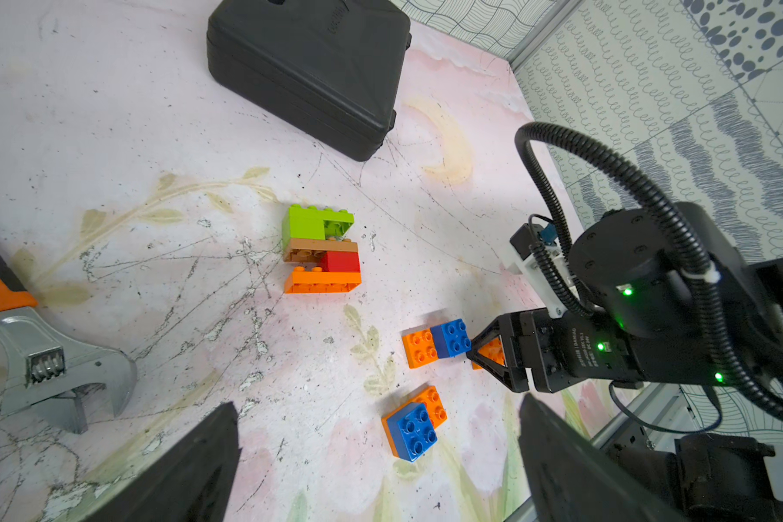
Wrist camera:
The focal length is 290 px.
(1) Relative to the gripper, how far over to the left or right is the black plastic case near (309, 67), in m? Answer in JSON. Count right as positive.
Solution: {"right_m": -0.069}
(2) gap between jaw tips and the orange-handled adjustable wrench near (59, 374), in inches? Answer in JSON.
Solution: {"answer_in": 8.1}
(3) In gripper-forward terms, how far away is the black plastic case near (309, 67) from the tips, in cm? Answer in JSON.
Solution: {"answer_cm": 26.8}
